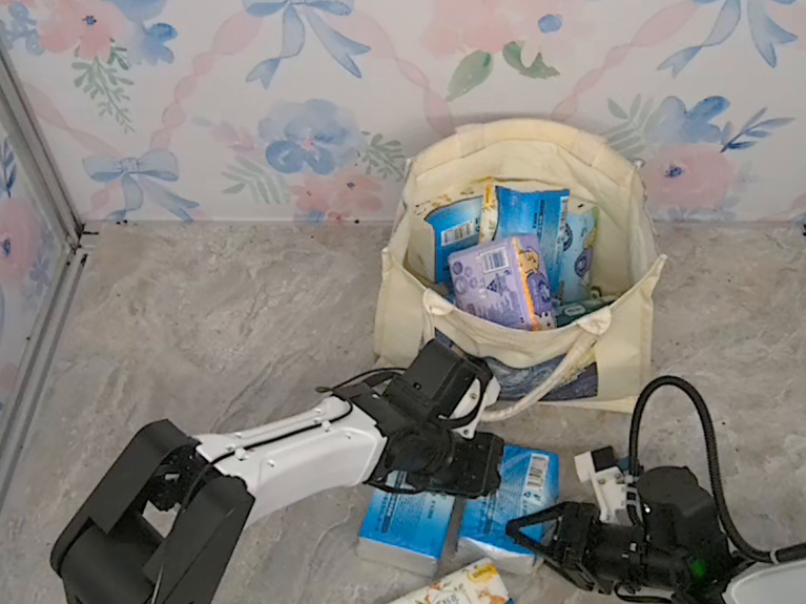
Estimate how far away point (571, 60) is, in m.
1.056
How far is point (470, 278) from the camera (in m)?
0.887
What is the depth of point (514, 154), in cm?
100.4
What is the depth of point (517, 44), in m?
1.038
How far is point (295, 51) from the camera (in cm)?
104.6
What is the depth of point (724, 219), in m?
1.279
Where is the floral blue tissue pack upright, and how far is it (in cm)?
(577, 222), 96.6 cm
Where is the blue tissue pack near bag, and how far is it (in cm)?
(455, 226), 95.4 cm
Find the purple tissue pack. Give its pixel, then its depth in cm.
(513, 279), 85.2 cm
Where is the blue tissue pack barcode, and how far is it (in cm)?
(517, 212), 90.4 cm
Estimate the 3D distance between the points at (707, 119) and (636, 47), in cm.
17.2
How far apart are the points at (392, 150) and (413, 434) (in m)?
0.594
